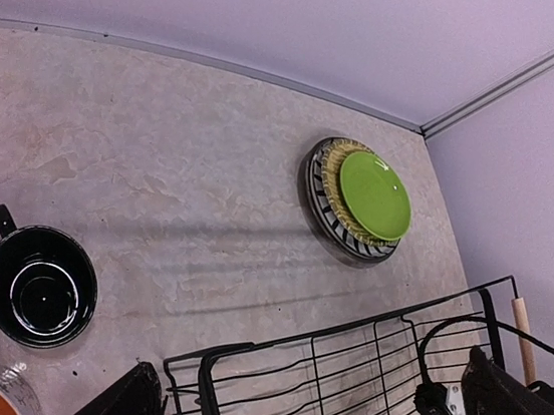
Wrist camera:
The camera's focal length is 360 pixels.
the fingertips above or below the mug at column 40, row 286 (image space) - Below.
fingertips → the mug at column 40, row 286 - 29 centimeters.
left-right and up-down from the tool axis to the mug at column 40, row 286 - Left 24 centimeters, down 9 centimeters.
